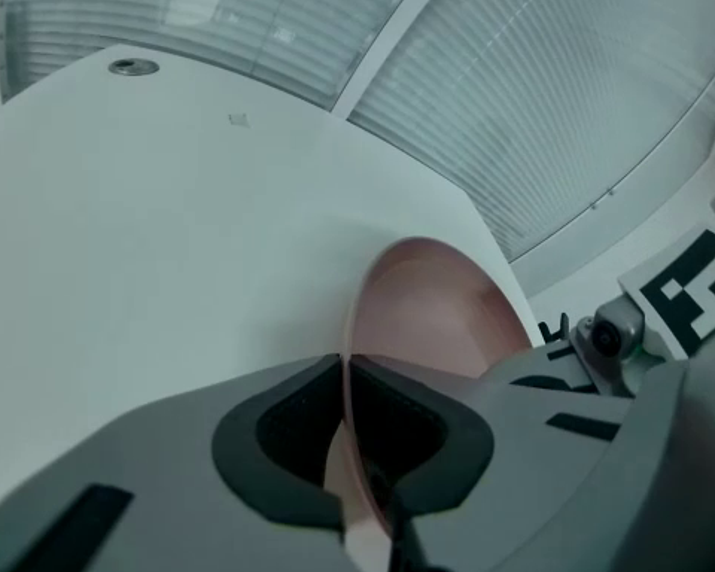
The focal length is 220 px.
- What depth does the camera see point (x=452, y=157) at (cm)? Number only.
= 45.4
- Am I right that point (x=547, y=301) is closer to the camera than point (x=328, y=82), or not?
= No.
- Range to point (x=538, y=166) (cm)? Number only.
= 49.9
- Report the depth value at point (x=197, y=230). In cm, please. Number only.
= 11.7
